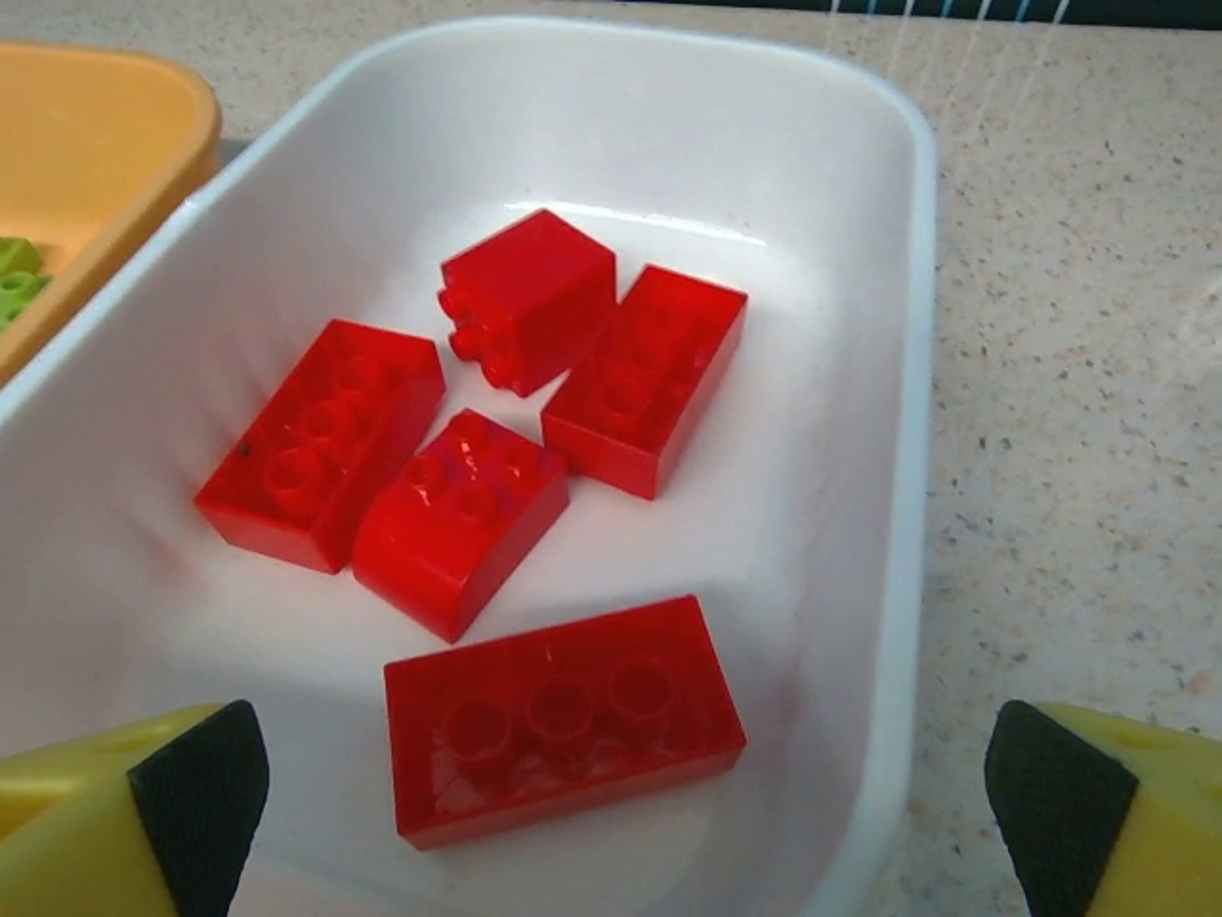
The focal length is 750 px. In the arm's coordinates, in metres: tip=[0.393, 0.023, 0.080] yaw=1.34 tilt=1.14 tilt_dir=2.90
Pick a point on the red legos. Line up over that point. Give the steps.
Red legos: at (556, 717)
Spot straight below the gripper: (620, 858)
Gap right in the picture: about -0.013 m
Gap up in the picture: about 0.020 m
Picture right, in the arm's axes = (cos(yaw), sin(yaw)) = (cos(1.34), sin(1.34)) = (0.229, 0.973)
Picture up, in the arm's axes = (-sin(yaw), cos(yaw)) = (-0.973, 0.229)
Move = gap right * picture right + gap up * picture up = -0.013 * (0.229, 0.973) + 0.020 * (-0.973, 0.229) = (-0.022, -0.008) m
Target = tip + move = (0.393, 0.023) + (-0.022, -0.008) = (0.371, 0.015) m
Distance to move = sqrt((-0.022)^2 + (-0.008)^2) = 0.023 m
Already lined up (within 0.02 m)? 0.023 >= 0.02, so no
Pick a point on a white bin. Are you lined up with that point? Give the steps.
White bin: at (631, 134)
Spot straight below the gripper: (620, 858)
Gap right in the picture: about 0.005 m
Gap up in the picture: about 0.190 m
Picture right, in the arm's axes = (cos(yaw), sin(yaw)) = (cos(1.34), sin(1.34)) = (0.229, 0.973)
Picture up, in the arm's axes = (-sin(yaw), cos(yaw)) = (-0.973, 0.229)
Move = gap right * picture right + gap up * picture up = 0.005 * (0.229, 0.973) + 0.190 * (-0.973, 0.229) = (-0.184, 0.048) m
Target = tip + move = (0.393, 0.023) + (-0.184, 0.048) = (0.209, 0.071) m
Distance to move = sqrt((-0.184)^2 + 0.048^2) = 0.190 m
Lined up (within 0.02 m)? 0.190 >= 0.02, so no
